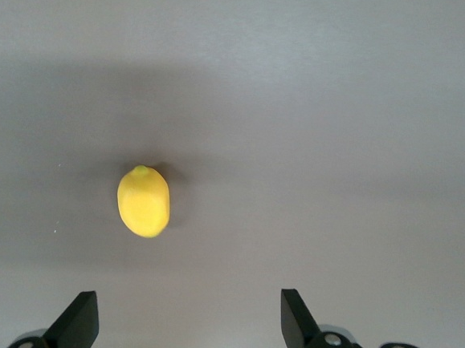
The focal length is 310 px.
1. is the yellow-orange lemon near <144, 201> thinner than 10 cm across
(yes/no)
yes
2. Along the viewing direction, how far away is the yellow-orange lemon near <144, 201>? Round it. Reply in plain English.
The yellow-orange lemon near <144, 201> sits 36 cm from the camera.
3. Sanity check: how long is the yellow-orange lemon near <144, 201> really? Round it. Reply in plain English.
A ruler laid along the yellow-orange lemon near <144, 201> would read about 9 cm.
